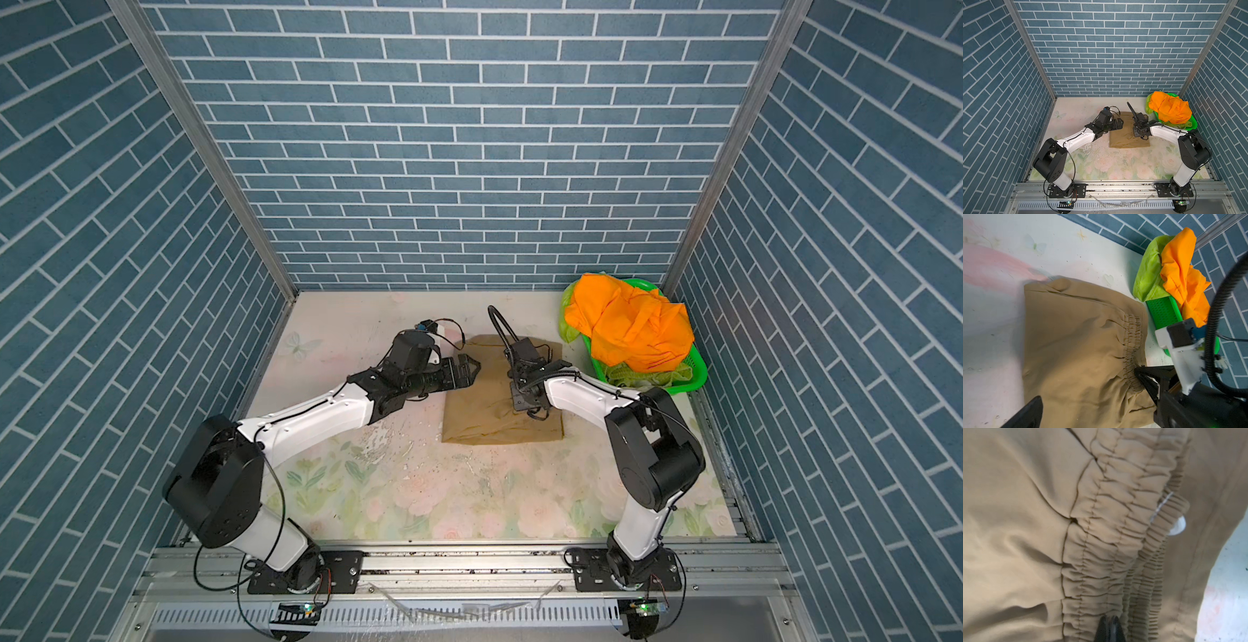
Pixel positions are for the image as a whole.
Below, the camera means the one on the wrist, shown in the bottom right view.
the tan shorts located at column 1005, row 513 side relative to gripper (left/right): left
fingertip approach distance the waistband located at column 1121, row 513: 0.033m
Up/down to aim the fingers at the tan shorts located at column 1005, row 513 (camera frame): up
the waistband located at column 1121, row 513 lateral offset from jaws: right by 0.011m
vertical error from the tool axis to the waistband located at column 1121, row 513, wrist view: up by 0.055m
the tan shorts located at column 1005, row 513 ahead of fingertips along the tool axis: 0.037m
